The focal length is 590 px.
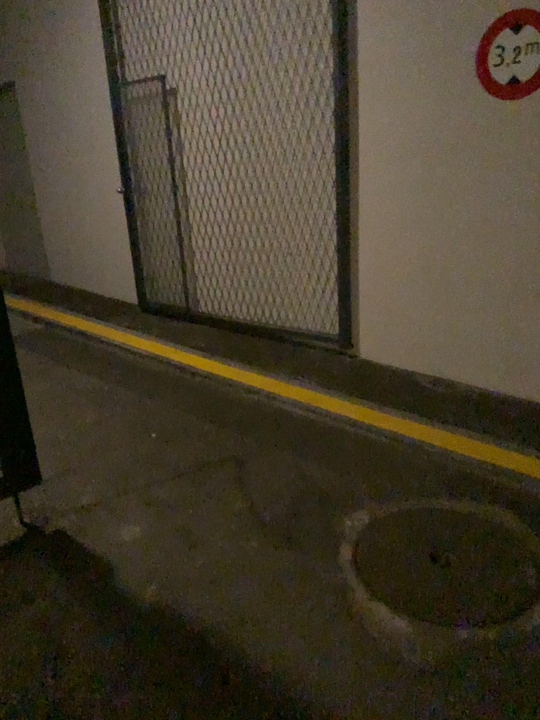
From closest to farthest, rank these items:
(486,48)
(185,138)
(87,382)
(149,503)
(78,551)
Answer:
(78,551) → (149,503) → (486,48) → (87,382) → (185,138)

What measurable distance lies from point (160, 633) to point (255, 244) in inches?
119

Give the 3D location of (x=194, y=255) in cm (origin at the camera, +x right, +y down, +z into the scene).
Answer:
(-62, -80, 493)

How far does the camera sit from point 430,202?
3.34 meters

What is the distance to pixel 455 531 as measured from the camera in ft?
7.62

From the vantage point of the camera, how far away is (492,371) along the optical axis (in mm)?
3355

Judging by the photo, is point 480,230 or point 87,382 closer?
point 480,230

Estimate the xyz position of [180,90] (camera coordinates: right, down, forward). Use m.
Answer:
(-0.68, -2.01, 4.52)

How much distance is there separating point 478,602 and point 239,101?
351 cm

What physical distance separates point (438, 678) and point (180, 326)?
3.69 meters

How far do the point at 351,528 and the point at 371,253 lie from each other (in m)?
1.92

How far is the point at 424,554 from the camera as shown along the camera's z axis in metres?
2.20

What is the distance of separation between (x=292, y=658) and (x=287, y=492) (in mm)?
914

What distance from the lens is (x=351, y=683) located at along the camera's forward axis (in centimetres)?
170

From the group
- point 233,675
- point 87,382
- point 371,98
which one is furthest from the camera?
point 87,382

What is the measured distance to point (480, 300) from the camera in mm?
3295

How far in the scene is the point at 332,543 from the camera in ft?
7.53

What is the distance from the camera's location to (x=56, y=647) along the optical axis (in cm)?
188

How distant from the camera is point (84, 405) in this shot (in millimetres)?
3688

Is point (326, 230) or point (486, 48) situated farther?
point (326, 230)

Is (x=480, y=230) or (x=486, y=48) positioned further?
(x=480, y=230)

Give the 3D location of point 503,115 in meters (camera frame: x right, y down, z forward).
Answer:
(1.17, -1.18, 2.94)

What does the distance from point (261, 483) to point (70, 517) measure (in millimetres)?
851
